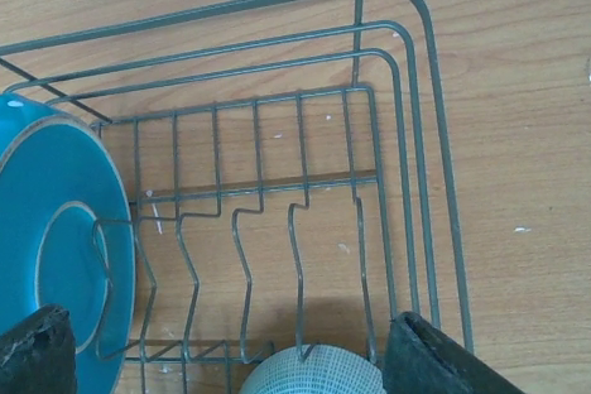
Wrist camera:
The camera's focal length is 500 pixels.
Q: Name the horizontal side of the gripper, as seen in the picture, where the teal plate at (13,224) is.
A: left
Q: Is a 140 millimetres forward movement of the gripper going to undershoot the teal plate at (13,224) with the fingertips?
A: no
